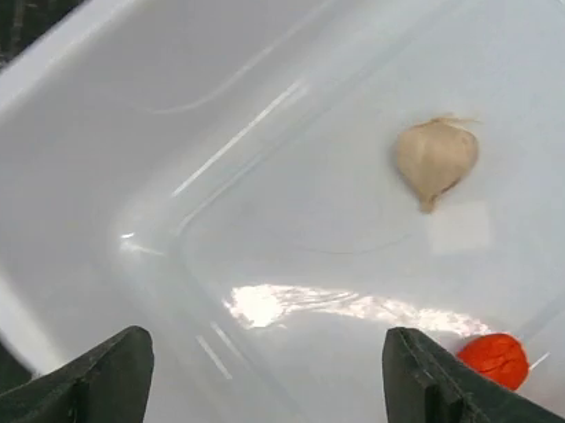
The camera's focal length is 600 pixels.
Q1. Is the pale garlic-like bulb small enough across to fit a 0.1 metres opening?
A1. Yes.

